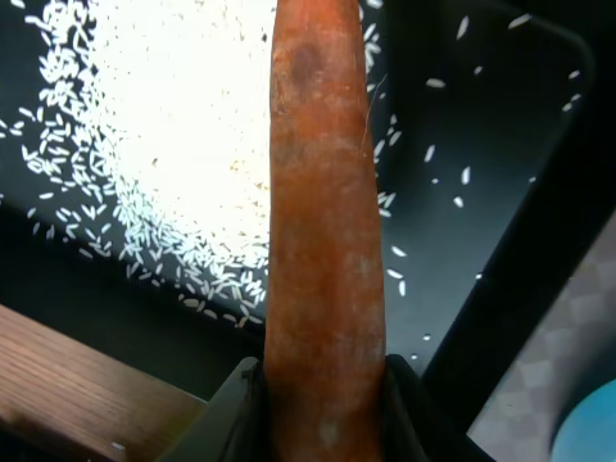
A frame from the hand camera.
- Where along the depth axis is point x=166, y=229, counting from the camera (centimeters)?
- 19.0 cm
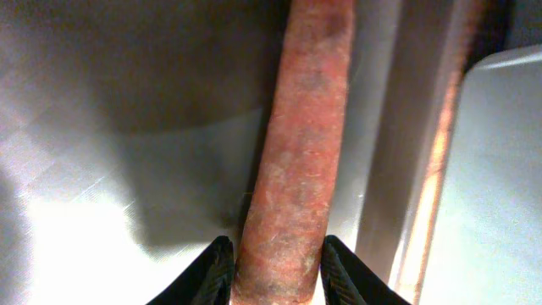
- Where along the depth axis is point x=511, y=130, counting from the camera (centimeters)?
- 9.8 cm
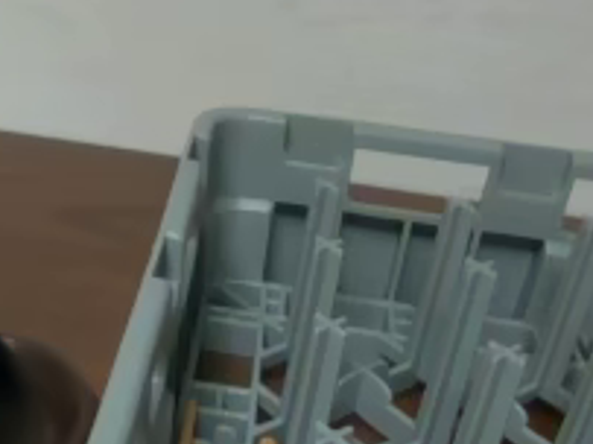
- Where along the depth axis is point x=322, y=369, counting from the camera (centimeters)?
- 30.0 cm
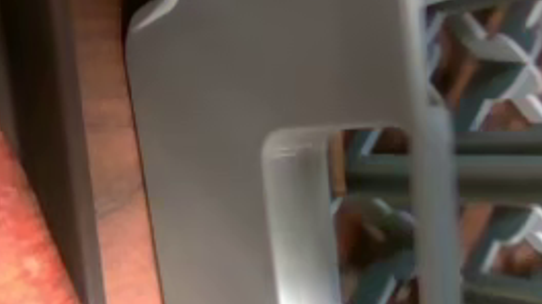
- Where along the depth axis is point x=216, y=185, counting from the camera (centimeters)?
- 17.3 cm
